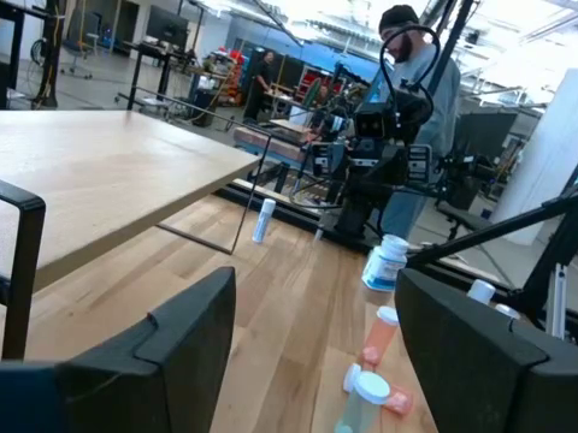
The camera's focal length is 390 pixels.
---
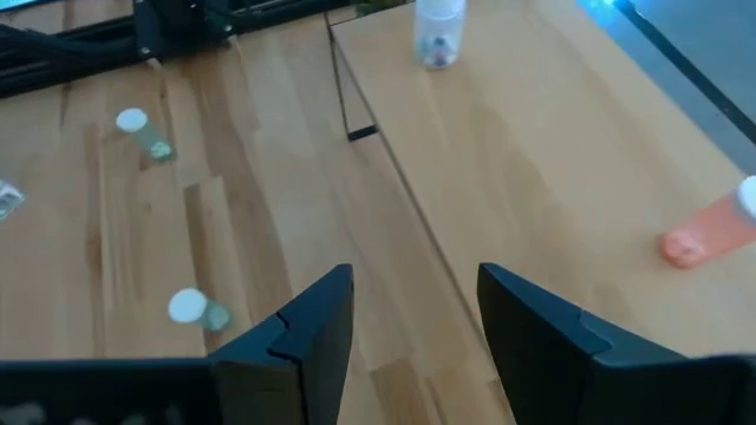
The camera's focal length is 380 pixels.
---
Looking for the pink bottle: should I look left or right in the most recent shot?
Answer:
right
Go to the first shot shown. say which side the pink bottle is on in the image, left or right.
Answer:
right
